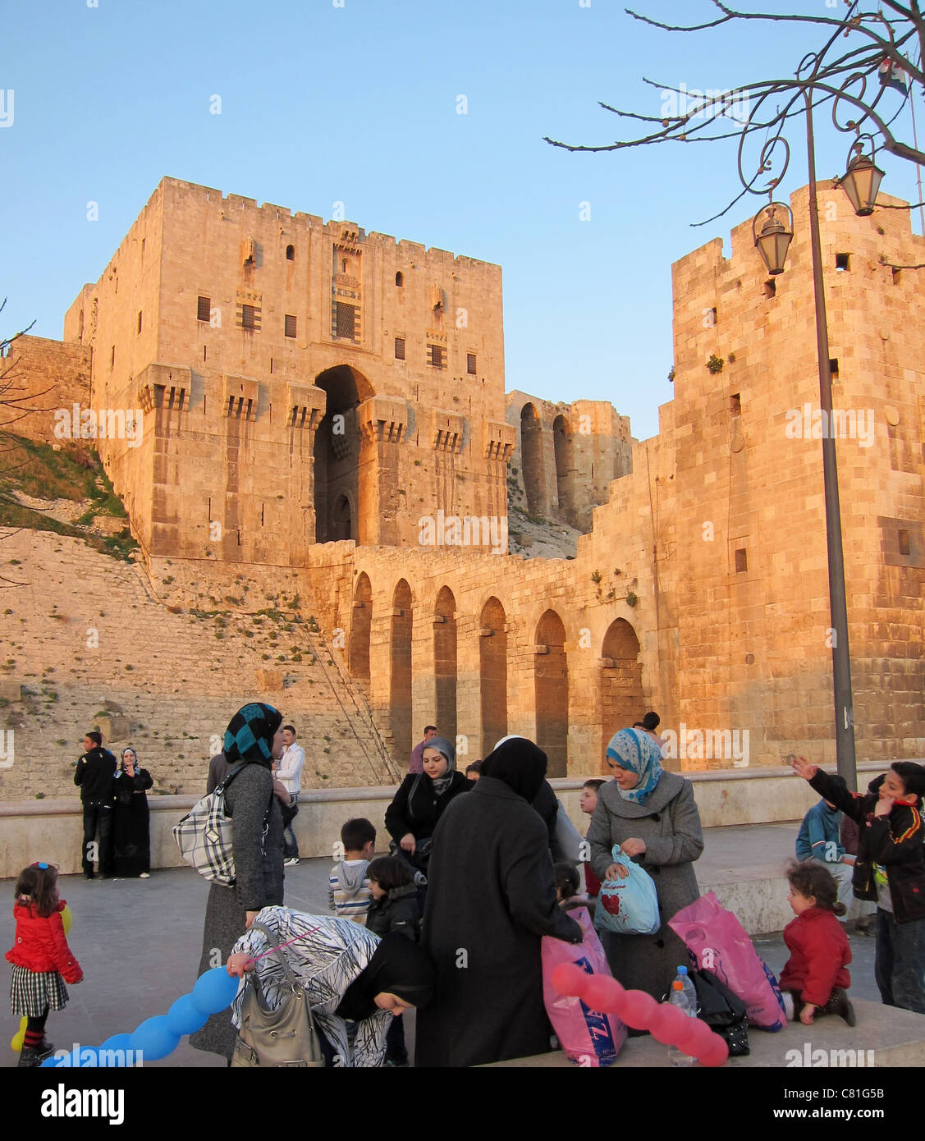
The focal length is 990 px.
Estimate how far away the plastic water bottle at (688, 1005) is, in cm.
353.3
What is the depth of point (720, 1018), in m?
3.496
